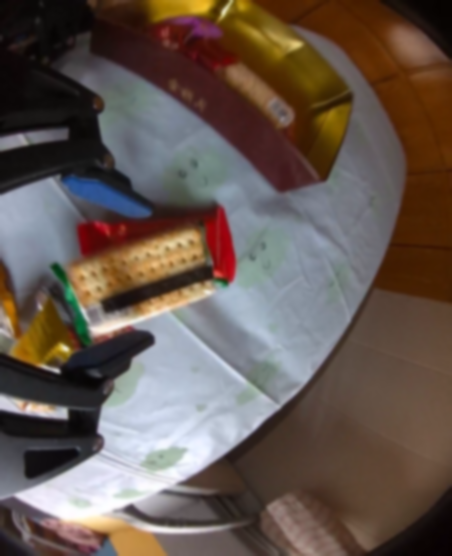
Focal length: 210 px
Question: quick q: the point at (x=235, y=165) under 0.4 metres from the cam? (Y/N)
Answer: Y

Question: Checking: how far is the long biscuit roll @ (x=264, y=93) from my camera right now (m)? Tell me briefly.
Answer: 0.153 metres from the camera.

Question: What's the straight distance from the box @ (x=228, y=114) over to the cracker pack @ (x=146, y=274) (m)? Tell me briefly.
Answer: About 0.135 metres, straight-line.

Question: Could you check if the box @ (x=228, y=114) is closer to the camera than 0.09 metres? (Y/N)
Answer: N

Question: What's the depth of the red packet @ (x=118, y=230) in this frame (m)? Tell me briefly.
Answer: 0.131 metres, roughly.

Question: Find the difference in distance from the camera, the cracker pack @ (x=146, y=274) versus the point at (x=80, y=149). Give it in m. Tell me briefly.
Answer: The cracker pack @ (x=146, y=274) is 0.068 metres farther back.

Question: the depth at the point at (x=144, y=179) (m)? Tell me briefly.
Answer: Depth: 0.146 metres.

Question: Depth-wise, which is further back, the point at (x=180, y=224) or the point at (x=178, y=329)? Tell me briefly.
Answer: The point at (x=178, y=329), it's more distant.

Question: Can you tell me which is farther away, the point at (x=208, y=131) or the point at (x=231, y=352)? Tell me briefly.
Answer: Probably the point at (x=231, y=352).

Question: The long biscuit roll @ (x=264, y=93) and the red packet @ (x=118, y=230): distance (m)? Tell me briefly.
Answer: Somewhere around 0.192 metres.

